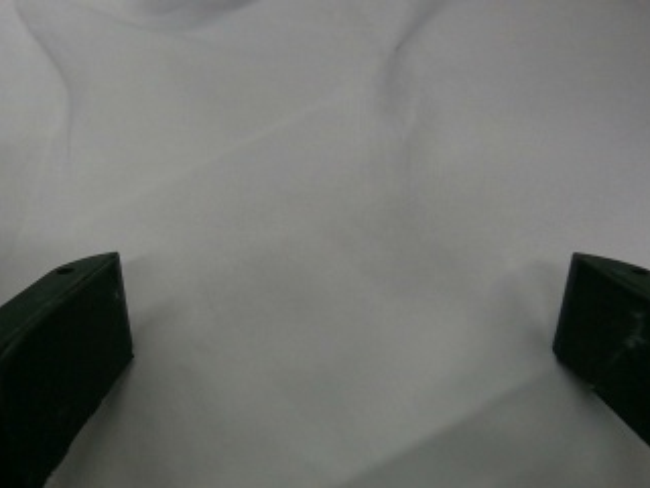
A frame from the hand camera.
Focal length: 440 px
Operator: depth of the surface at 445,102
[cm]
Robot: ~12.5 centimeters
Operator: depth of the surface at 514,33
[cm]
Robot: ~13.5 centimeters
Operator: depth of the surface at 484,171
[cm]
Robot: ~11.7 centimeters
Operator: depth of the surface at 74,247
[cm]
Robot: ~10.3 centimeters
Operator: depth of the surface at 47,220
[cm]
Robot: ~10.5 centimeters
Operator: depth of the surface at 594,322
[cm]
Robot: ~7.6 centimeters
